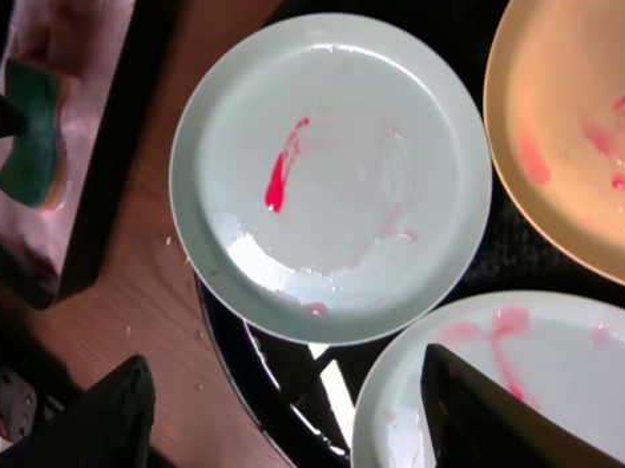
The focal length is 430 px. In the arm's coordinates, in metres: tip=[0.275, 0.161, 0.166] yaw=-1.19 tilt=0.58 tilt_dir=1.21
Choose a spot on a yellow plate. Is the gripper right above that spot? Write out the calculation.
Yellow plate: pixel (612, 122)
Going straight down, the gripper lands at: (405, 277)
Gap right in the image ~ 0.092 m
Gap up in the image ~ 0.079 m
Image right, in the arm's axes = (cos(yaw), sin(yaw)) = (cos(-1.19), sin(-1.19)) = (0.372, -0.928)
Image up, in the arm's axes = (-sin(yaw), cos(yaw)) = (0.928, 0.372)
Move = gap right * image right + gap up * image up = 0.092 * (0.372, -0.928) + 0.079 * (0.928, 0.372) = (0.108, -0.056) m
New position = tip + move = (0.275, 0.161) + (0.108, -0.056) = (0.383, 0.105) m
Distance to move = sqrt(0.108**2 + (-0.056)**2) = 0.122 m
Lined up (within 0.02 m)? 0.122 >= 0.02, so no
